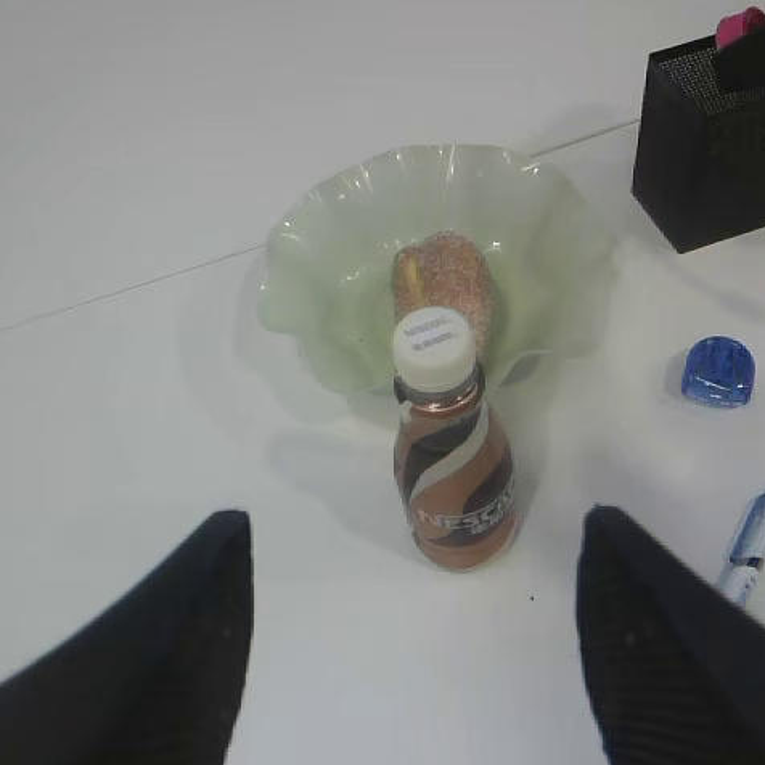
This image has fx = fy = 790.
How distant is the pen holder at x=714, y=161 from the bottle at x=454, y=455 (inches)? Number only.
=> 10
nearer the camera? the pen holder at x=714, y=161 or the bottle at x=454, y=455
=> bottle
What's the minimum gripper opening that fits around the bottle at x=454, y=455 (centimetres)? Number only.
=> 5
